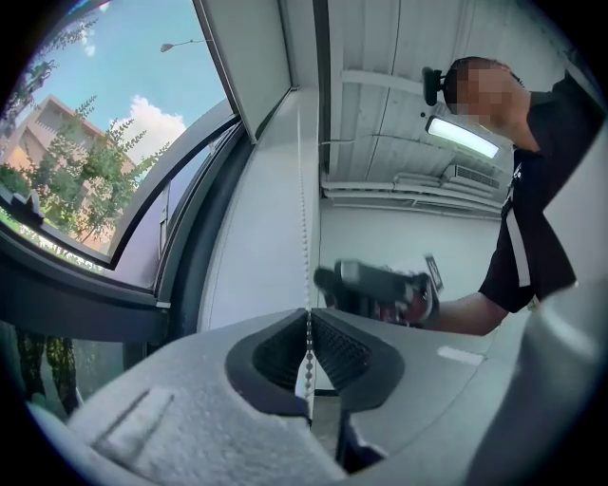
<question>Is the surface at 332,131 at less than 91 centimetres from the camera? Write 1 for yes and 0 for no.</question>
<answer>0</answer>
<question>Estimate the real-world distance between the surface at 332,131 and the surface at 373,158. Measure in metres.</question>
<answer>0.739 metres</answer>
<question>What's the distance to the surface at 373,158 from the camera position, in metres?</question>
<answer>1.615 metres</answer>
